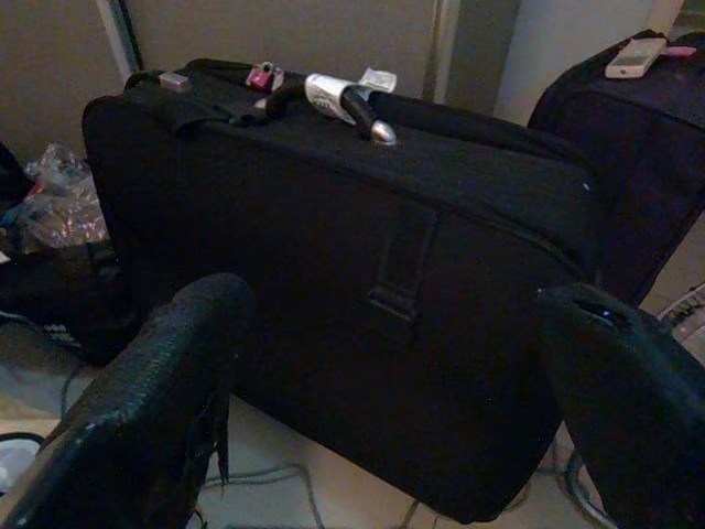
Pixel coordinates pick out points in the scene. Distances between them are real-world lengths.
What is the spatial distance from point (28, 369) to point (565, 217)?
106.7cm

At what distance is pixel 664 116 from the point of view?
0.50m

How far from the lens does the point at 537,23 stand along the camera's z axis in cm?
96.1

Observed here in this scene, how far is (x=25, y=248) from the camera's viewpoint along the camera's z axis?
82.8 cm

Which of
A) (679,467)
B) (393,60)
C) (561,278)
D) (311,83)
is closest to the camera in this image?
(679,467)

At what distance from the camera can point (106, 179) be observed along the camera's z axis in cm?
62.7

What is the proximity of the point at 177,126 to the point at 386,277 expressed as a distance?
0.27 metres

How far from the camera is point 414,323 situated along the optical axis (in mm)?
472

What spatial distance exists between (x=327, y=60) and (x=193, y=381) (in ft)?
2.23

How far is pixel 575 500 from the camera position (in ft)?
2.52

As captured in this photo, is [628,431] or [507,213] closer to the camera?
[628,431]

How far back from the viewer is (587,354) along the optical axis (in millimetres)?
80

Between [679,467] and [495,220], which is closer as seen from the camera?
[679,467]

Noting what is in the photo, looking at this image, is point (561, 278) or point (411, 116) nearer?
point (561, 278)

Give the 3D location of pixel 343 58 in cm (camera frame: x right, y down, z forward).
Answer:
(-1.9, -29.9, 65.4)

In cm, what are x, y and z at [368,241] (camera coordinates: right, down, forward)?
(1.2, -2.2, 44.8)

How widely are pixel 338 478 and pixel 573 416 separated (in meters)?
0.79

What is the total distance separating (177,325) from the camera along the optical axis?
72 mm

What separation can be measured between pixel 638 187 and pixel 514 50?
1.977 feet

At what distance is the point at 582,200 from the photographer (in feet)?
1.42

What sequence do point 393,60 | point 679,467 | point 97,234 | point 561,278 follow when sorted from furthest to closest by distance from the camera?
point 97,234 → point 393,60 → point 561,278 → point 679,467

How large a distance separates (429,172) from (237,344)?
14.50 inches

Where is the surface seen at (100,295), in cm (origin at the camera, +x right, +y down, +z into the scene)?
(-46.5, 5.8, 81.5)
